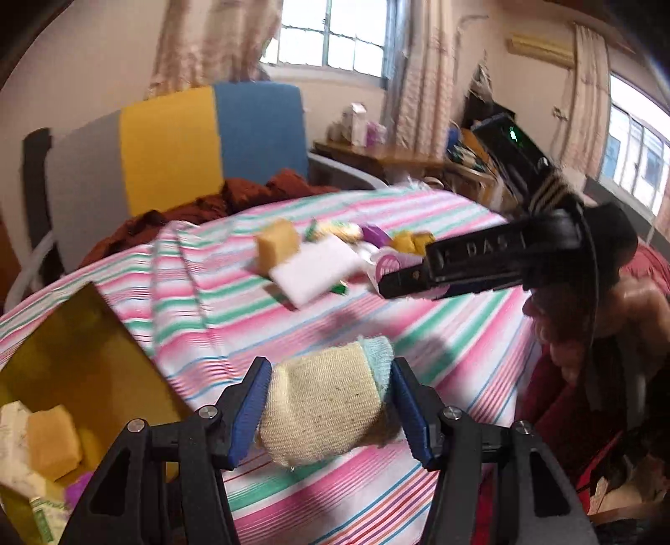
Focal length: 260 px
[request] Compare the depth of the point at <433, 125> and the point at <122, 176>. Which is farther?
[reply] The point at <433, 125>.
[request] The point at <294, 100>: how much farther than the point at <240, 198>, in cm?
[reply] 20.0 centimetres.
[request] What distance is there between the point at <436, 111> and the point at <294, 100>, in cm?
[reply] 98.4 centimetres.
